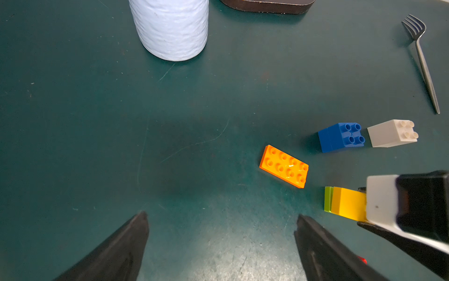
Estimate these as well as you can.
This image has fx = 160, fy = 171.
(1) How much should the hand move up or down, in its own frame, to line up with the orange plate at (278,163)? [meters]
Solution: 0.037 down
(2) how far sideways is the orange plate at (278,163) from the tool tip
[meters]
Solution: 0.074 right
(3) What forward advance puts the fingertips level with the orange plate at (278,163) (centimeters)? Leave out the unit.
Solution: 11.0
